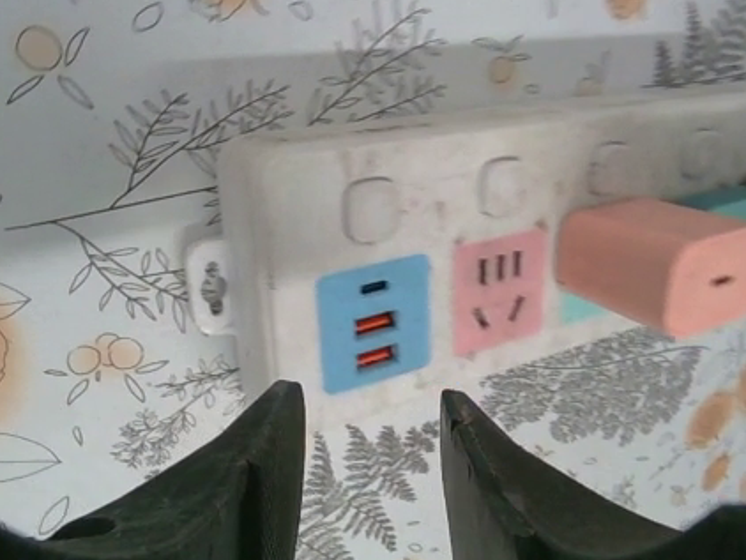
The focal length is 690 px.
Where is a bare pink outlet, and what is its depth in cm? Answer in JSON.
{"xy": [499, 292], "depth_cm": 20.5}
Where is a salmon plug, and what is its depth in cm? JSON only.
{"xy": [663, 262], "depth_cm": 17.7}
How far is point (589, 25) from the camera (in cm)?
22.9
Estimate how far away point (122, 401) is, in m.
0.190
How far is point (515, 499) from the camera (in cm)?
8.5
